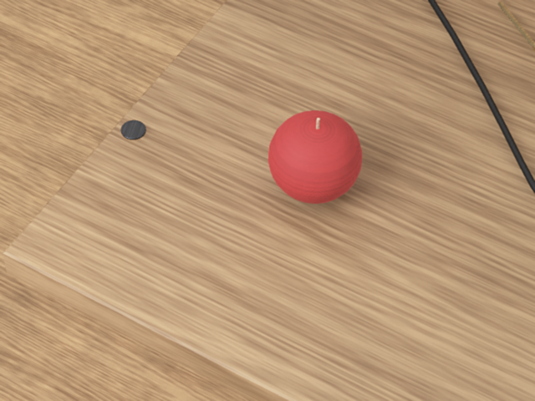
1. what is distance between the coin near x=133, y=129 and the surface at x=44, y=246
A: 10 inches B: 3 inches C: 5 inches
C
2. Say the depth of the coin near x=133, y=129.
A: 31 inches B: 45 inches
B
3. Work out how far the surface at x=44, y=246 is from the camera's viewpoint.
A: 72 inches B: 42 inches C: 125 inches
B
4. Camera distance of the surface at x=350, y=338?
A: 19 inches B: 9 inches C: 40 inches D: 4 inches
C
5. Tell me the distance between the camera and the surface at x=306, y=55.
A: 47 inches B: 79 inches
A
